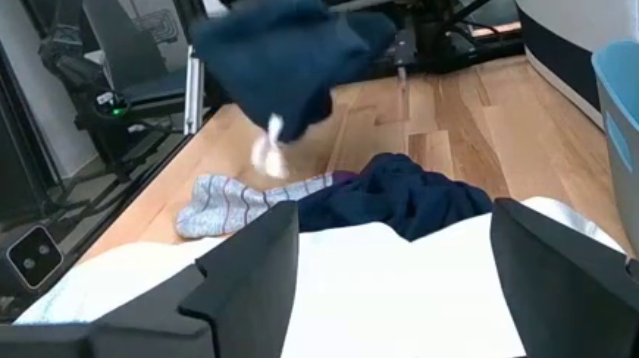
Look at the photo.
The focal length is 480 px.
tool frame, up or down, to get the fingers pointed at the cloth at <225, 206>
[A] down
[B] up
[A]

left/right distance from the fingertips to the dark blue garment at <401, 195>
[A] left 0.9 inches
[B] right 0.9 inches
[B]

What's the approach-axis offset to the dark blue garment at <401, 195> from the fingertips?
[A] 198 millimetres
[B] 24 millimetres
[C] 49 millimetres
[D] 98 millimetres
[A]

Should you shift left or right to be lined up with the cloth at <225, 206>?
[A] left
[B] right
[A]

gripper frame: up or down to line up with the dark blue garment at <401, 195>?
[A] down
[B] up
[A]

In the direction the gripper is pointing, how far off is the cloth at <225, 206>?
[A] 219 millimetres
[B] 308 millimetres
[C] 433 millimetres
[B]

